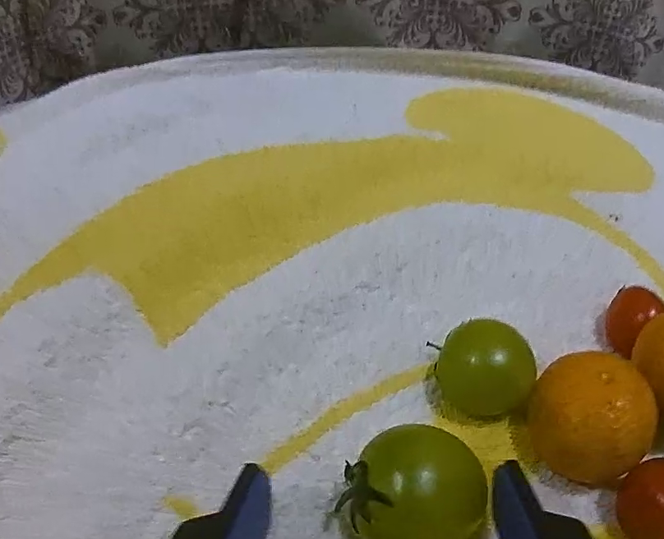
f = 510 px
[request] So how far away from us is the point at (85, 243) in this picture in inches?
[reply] 8
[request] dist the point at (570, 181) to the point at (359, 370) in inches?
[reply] 6
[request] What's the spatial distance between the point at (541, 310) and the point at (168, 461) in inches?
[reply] 5
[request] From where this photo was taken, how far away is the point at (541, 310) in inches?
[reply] 7
